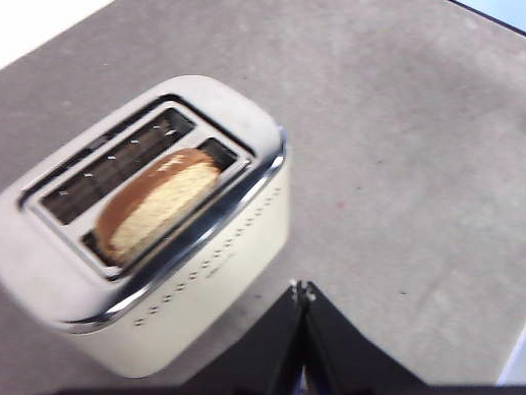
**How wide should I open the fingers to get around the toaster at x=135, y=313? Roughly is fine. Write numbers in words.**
Twenty-five centimetres.

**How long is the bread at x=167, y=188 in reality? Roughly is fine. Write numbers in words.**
Eleven centimetres.

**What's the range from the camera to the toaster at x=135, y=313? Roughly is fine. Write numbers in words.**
Thirty-five centimetres.

